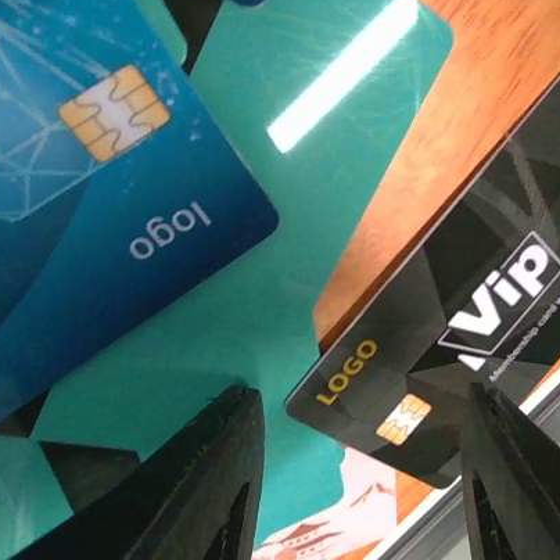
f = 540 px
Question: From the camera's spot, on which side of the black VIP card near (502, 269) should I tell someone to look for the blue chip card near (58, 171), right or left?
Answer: left

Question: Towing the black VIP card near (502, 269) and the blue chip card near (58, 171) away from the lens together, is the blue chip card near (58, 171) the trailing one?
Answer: yes

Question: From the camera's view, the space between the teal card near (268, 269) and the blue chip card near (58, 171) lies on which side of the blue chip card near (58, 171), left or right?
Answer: right

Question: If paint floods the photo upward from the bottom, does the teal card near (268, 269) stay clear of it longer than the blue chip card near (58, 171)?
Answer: no

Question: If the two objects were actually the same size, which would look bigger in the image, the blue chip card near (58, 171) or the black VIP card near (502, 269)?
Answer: the blue chip card

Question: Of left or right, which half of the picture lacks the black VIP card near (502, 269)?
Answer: left

